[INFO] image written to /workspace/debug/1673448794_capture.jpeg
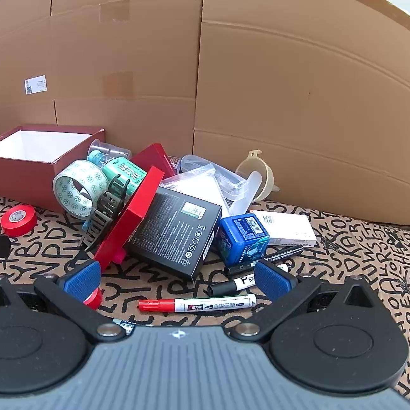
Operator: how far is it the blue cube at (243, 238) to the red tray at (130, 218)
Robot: I get 15.1 cm.
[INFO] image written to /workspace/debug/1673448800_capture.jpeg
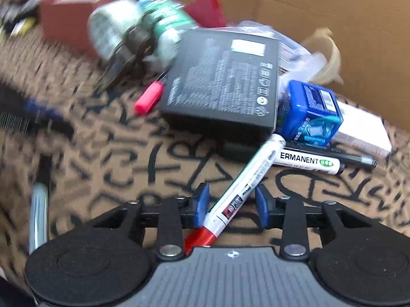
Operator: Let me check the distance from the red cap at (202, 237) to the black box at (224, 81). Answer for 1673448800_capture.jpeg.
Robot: Straight line: 12.7 cm.
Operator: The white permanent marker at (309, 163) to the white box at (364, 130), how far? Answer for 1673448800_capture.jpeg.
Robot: The distance is about 12.1 cm.
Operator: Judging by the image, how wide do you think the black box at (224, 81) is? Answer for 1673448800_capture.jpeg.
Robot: It measures about 9.8 cm.
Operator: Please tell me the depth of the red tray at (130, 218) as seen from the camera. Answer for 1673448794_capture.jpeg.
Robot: Approximately 22.8 cm.
